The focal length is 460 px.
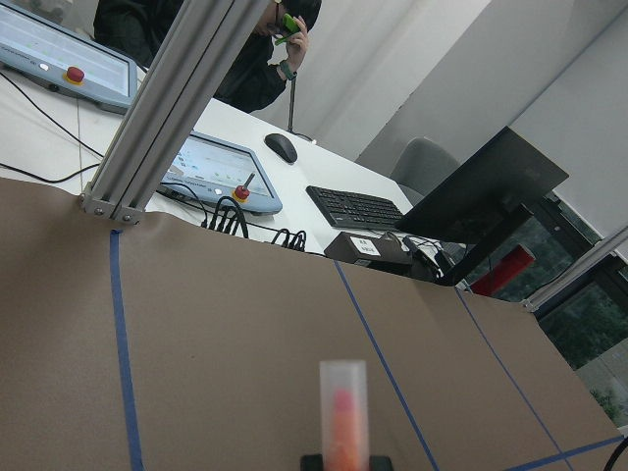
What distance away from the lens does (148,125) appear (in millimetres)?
477

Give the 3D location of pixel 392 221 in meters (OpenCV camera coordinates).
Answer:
(0.241, -0.050, 1.411)

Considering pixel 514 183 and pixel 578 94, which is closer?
pixel 514 183

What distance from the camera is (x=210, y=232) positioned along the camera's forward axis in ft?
2.15

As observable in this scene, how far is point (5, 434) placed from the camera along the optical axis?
33.3cm

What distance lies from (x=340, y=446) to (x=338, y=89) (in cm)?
261.6

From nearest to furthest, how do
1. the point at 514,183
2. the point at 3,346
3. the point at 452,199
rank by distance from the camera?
the point at 3,346
the point at 452,199
the point at 514,183

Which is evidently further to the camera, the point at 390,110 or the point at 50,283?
the point at 390,110

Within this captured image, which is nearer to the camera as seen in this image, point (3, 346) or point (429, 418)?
point (3, 346)

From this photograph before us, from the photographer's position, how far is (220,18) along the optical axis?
427 millimetres

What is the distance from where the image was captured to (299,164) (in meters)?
1.33

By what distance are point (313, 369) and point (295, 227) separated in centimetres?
49.6

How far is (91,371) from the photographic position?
406 millimetres

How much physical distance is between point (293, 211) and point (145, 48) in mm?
738

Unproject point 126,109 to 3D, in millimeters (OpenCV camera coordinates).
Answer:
(-376, -256, 910)

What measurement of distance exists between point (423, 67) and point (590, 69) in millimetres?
933

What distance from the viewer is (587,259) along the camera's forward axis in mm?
1209

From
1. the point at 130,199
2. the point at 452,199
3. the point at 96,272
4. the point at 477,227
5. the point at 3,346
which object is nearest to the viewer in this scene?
the point at 3,346

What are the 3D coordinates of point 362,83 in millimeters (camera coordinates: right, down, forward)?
(263, -836, 2478)

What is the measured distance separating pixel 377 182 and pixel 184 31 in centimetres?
128.1

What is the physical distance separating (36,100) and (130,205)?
41.6 cm

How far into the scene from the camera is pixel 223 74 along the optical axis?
1.525 ft

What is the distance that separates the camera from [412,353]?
0.77 meters
